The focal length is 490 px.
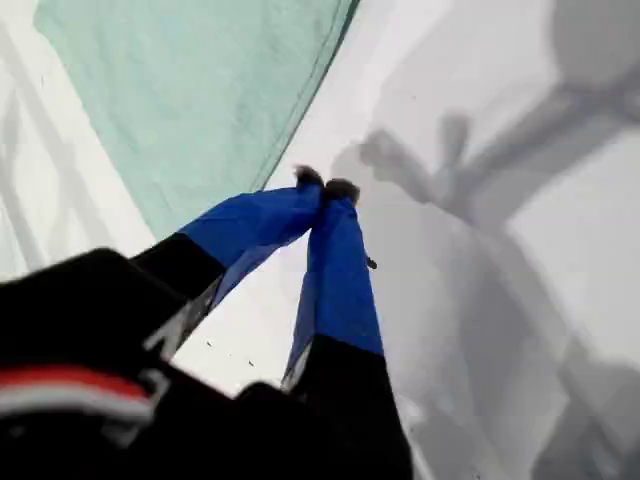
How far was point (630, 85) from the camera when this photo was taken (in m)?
0.13

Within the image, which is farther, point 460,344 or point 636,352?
point 460,344

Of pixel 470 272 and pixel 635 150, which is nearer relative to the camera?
pixel 635 150

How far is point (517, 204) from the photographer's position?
153 millimetres

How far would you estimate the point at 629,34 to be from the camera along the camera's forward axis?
4.80 inches

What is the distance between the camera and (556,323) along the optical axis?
15.4 centimetres

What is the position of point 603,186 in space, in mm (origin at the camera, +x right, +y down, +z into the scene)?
(78, -15, 135)

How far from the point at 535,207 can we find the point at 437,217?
0.114 feet

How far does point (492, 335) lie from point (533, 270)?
0.03m

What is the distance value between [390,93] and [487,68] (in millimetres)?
37

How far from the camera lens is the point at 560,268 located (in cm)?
14.9

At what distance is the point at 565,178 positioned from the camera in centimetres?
14.1

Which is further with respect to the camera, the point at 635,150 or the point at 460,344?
the point at 460,344

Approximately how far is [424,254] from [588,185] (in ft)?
0.20

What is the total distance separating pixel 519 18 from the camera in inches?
5.48

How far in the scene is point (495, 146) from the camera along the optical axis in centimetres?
15.4

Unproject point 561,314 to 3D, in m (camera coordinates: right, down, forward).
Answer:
(0.075, 0.023, 0.152)
